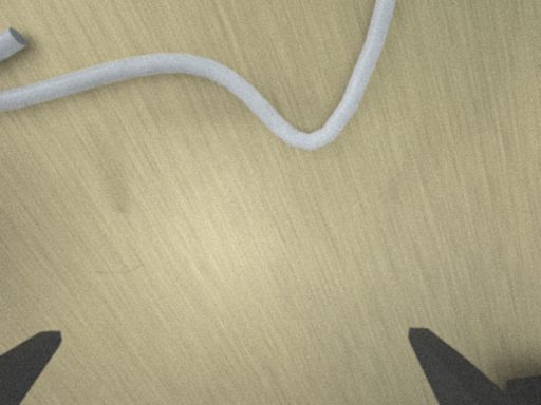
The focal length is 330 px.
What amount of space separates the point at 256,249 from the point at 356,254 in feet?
0.16

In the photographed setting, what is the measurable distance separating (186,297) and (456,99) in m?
0.15

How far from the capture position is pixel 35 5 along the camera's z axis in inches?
4.62

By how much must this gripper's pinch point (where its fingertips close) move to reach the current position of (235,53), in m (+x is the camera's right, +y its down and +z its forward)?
(-0.003, -0.096, 0.030)

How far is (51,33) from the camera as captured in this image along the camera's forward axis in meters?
0.12

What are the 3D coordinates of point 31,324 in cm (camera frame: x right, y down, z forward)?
(-11.4, 5.8, 15.6)

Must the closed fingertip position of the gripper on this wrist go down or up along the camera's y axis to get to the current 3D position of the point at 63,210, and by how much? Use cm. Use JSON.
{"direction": "up", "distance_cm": 3.5}

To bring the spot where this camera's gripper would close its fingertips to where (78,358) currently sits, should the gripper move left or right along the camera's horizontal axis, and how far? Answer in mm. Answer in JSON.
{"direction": "left", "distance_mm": 86}

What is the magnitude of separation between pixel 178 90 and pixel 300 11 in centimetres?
5.5

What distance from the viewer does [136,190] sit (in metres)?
0.14

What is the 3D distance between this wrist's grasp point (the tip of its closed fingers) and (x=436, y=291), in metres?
0.12

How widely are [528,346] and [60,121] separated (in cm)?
25.3

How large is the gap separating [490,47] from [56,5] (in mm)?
165

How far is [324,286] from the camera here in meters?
0.16

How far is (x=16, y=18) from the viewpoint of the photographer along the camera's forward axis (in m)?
0.12

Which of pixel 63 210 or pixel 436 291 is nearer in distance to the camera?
pixel 63 210

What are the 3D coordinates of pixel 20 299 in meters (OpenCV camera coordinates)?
(-0.116, 0.045, 0.152)

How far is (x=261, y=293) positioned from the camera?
15.8 centimetres

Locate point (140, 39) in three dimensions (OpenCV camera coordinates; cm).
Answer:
(-4.9, -6.1, 12.2)

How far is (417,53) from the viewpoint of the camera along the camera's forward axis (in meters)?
0.13

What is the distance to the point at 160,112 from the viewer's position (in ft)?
0.43

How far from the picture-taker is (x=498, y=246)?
0.517 feet

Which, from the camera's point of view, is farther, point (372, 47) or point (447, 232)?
point (447, 232)

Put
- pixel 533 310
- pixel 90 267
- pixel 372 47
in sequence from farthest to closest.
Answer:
pixel 533 310 > pixel 90 267 > pixel 372 47

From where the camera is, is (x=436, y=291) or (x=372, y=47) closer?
(x=372, y=47)

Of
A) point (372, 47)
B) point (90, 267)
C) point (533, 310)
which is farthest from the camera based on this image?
point (533, 310)

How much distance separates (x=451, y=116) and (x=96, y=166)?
150mm
